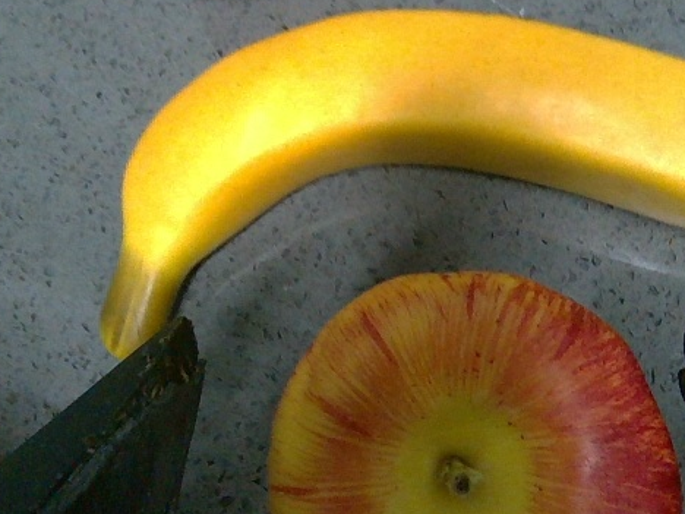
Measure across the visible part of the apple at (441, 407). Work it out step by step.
Actual size ≈ 5.5 cm
Edges: (278, 407), (657, 407)
Size in the image = 657 − 278 = 379 px
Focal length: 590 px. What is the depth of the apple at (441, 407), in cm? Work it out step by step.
Depth = focal length × actual size ÷ size in the image = 590 × 5.5 ÷ 379 = 8.6 cm
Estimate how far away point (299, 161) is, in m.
0.152
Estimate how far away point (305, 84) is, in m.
0.148
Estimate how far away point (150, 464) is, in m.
0.079
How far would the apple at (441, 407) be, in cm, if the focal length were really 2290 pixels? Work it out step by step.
Depth = focal length × actual size ÷ size in the image = 2290 × 5.5 ÷ 379 = 33.2 cm
